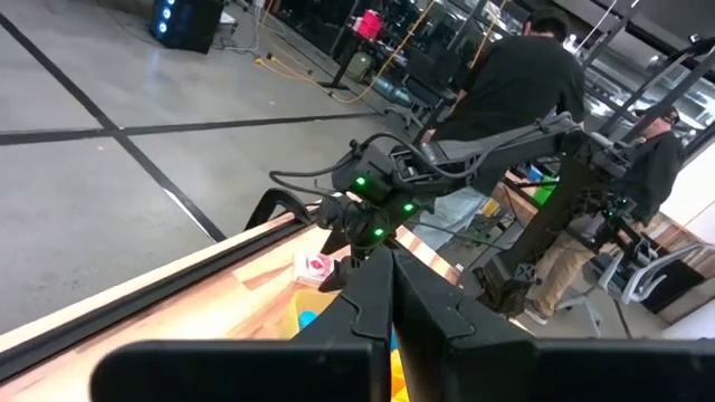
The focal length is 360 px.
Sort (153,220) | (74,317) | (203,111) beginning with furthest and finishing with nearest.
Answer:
(203,111), (153,220), (74,317)

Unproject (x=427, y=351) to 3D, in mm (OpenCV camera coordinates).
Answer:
(13, 28, 68)

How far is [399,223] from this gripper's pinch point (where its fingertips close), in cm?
42.7

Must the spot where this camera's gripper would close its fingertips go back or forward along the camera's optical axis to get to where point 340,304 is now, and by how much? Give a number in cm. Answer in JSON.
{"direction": "back", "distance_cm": 4.0}

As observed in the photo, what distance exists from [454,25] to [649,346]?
15.649ft

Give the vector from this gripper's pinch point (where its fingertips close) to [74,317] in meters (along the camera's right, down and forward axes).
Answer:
(-0.297, 0.094, 0.250)

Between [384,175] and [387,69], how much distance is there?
4525 millimetres

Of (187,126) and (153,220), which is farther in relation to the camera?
(187,126)

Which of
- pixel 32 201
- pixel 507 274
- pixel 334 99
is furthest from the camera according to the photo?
pixel 334 99

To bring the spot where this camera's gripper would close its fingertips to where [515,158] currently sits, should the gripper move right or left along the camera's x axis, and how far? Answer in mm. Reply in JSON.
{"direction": "right", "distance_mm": 211}

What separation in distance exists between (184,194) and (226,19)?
303.6cm

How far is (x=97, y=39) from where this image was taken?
103.96 inches

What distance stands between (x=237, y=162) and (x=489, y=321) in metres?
2.464

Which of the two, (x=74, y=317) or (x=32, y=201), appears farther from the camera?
(x=32, y=201)

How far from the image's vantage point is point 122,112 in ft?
6.969

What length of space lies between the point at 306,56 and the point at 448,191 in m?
5.387

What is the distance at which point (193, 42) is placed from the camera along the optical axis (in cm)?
336.9

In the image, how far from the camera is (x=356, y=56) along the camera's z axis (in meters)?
5.028

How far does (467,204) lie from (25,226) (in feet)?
5.583

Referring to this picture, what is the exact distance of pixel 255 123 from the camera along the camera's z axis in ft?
9.623

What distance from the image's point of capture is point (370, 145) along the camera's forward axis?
19.43 inches

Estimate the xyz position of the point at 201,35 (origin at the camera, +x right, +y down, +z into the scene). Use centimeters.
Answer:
(-148.3, -159.3, 337.1)

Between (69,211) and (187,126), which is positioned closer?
(69,211)

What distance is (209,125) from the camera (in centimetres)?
254.3

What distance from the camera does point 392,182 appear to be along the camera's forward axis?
493mm

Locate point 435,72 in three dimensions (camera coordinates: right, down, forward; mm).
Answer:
(908, -1600, 4351)

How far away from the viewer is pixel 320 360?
1.35 inches
